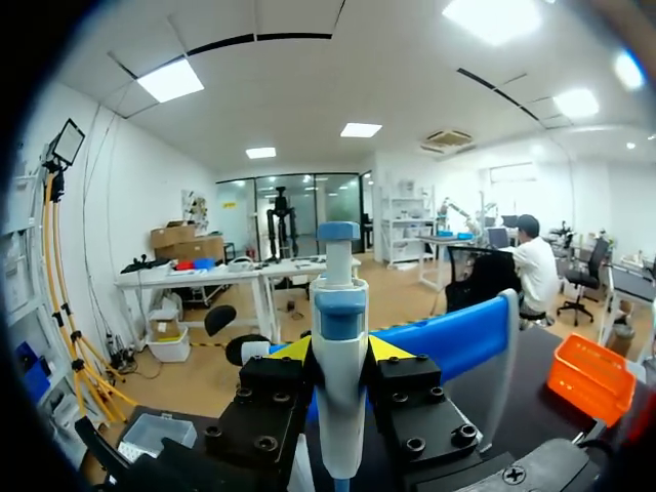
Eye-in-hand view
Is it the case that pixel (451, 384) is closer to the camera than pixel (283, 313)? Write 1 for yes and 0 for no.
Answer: 1
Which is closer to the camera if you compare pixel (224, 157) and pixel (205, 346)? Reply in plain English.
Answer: The nearer one is pixel (205, 346).
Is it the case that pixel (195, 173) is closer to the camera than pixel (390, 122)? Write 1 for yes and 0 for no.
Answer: 0
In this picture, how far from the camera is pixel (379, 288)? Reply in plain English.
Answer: About 3.25 meters from the camera.
